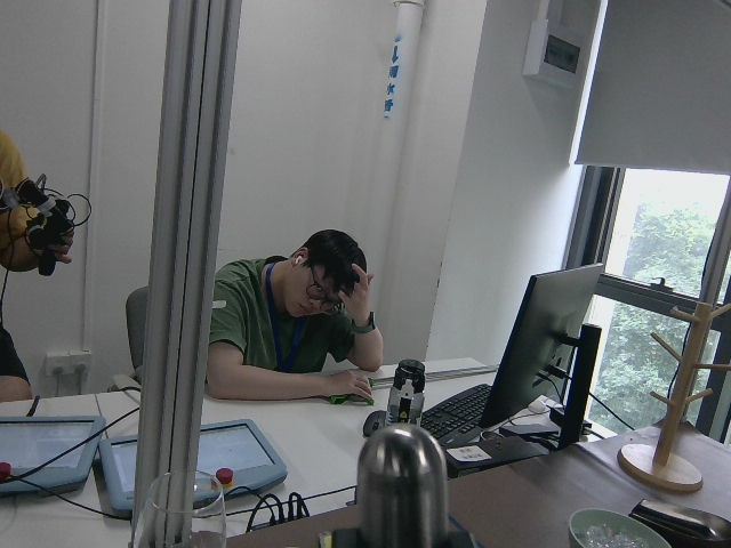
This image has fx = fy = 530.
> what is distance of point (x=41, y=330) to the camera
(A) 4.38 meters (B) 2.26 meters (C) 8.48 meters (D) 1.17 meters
(B)
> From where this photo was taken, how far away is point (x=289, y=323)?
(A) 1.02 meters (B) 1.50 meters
(B)
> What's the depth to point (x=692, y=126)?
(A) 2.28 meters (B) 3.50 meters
(A)
